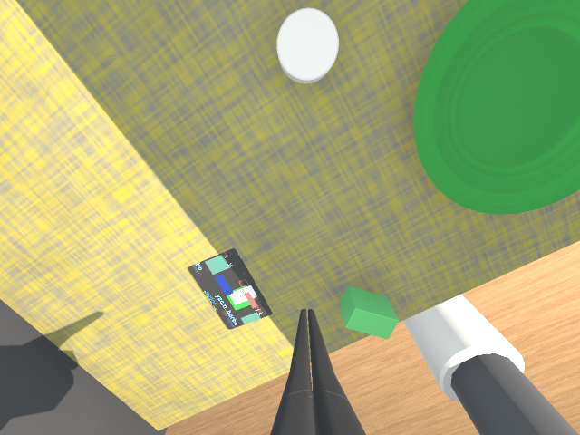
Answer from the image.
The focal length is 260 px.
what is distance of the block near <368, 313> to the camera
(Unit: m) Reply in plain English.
0.234 metres from the camera.
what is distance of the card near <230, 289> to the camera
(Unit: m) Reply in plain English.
0.268 metres from the camera.
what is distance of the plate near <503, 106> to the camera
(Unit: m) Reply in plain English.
0.204 metres from the camera.
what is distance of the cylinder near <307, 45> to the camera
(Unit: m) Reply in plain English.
0.177 metres from the camera.
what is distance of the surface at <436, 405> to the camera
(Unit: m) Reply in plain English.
1.640 metres from the camera.
